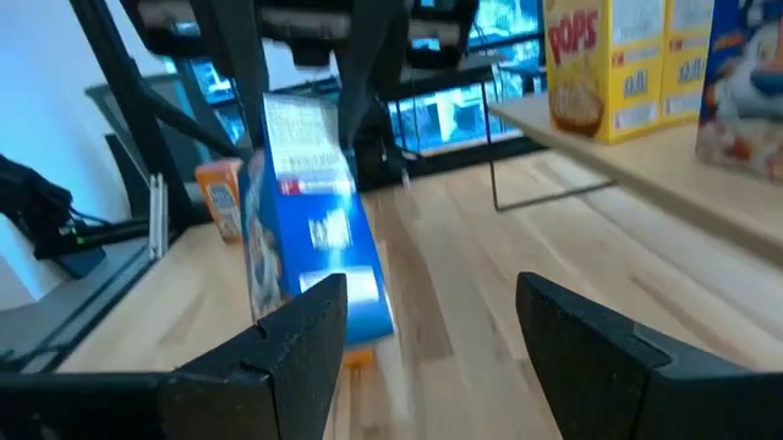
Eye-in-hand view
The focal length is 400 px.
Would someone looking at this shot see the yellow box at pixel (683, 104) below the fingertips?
no

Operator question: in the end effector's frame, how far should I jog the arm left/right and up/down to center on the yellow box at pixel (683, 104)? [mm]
right 190 and up 35

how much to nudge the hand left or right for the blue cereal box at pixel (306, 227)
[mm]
left 49

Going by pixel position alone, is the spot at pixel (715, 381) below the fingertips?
yes

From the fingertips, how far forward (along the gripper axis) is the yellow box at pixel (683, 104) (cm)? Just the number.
20

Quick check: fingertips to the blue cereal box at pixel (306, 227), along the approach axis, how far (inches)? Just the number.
2

